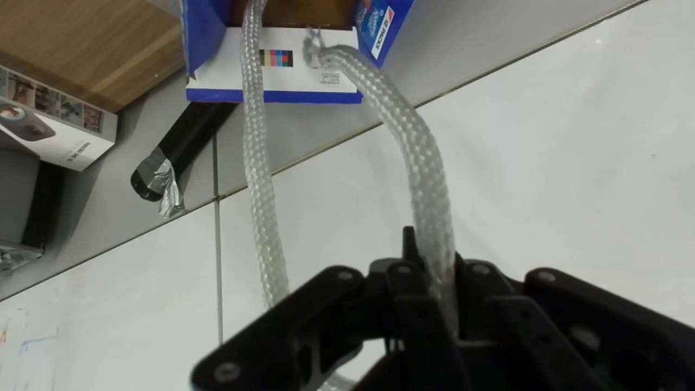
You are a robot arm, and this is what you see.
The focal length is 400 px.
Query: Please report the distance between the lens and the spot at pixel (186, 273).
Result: Depth: 19 in.
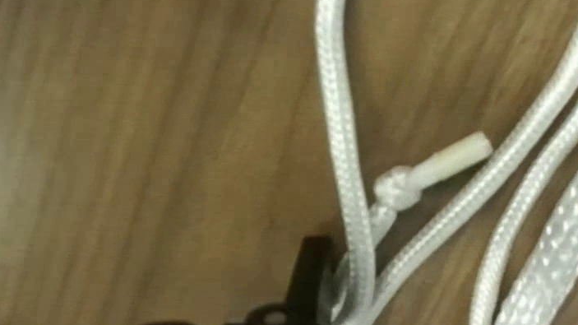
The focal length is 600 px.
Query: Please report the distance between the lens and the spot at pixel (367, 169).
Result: Depth: 6 in.
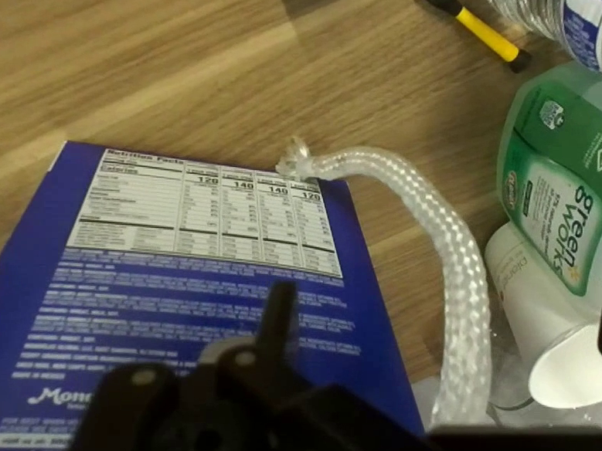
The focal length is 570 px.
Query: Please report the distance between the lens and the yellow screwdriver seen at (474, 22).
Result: Depth: 12 in.
